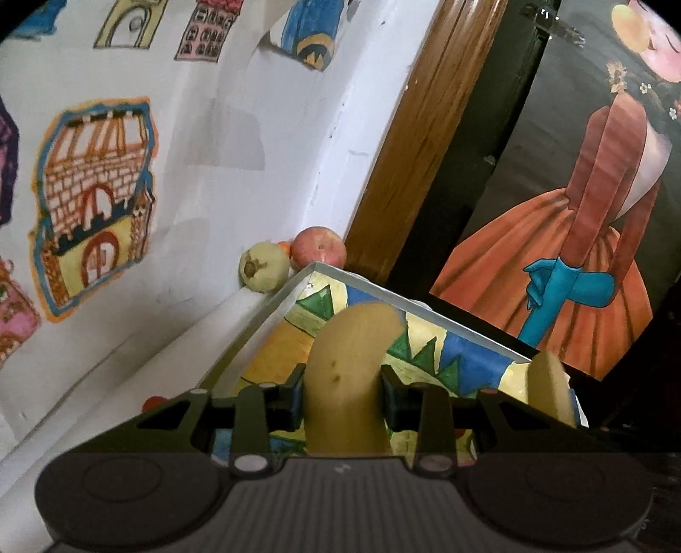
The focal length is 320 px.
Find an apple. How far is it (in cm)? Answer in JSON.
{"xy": [318, 243], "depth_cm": 36.8}
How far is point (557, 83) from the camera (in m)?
0.397
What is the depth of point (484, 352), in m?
0.351
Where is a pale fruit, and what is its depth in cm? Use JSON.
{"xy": [263, 266], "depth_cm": 30.6}
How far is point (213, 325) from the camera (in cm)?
27.5
